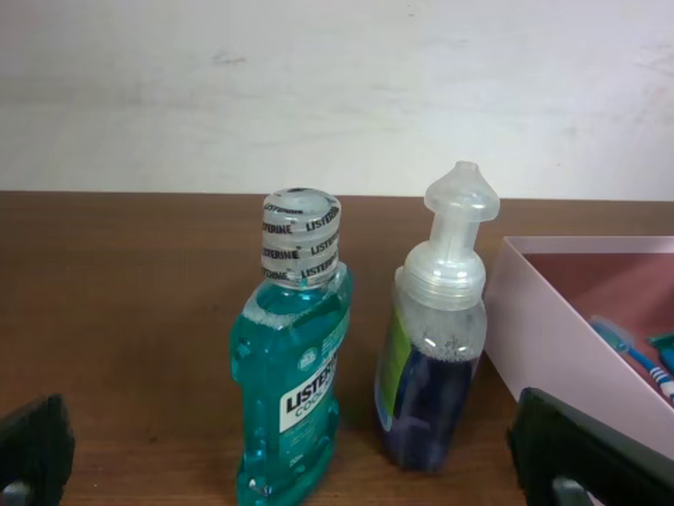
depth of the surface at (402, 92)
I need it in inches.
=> 23.0
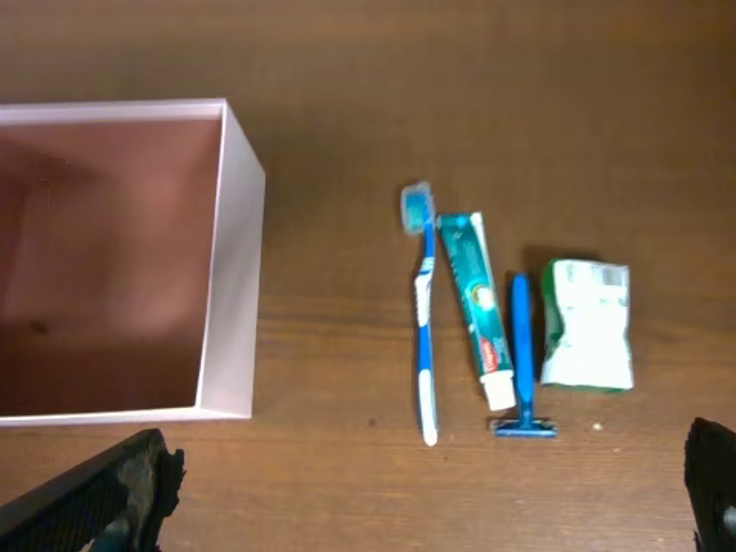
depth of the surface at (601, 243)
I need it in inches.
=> 14.5
